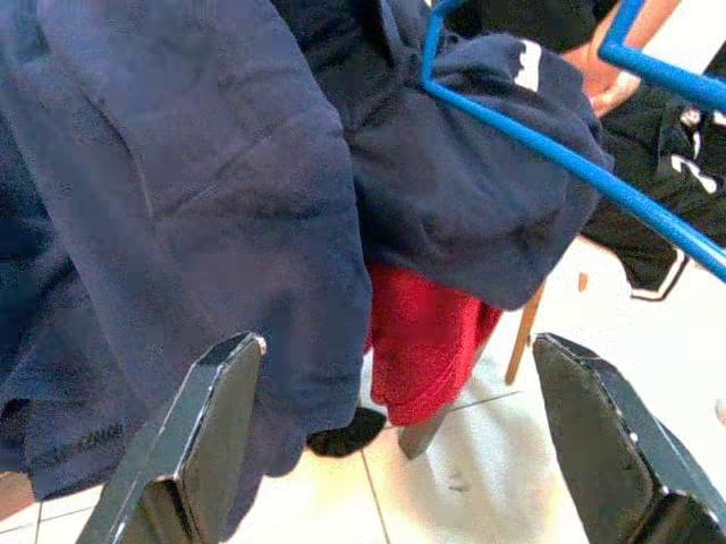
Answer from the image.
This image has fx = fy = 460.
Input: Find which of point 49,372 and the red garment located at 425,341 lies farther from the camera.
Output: the red garment located at 425,341
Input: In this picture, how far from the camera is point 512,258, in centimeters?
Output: 28.4 centimeters
